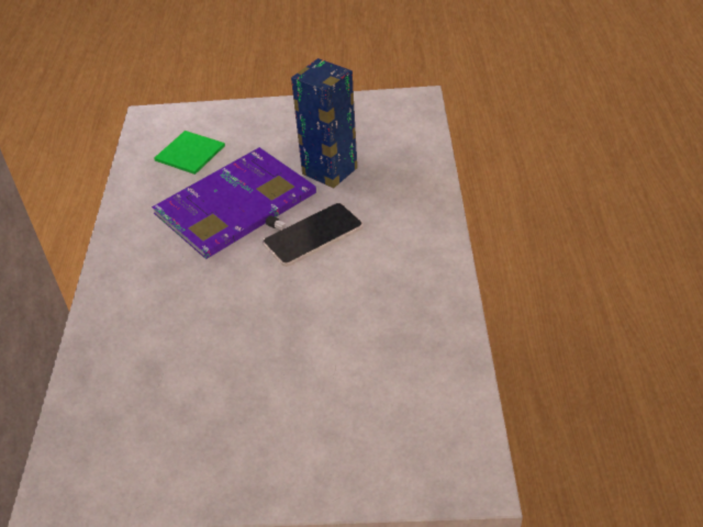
Q: Say which is nearer to the lens: the spot at pixel (212, 381) or the tile at (189, 152).
A: spot at pixel (212, 381)
Q: Distance of the box at (325, 122) from the lens? Report lengths in meters. Round it. Digits only.
A: 1.4
Q: Measure how far the box at (325, 122) and the spot at pixel (551, 212) are from each other. Report lengths in meters. Round it. Digits only.
A: 1.2
Q: Which one's nearer, the book at (233, 201) or the spot at pixel (448, 323)?
A: spot at pixel (448, 323)
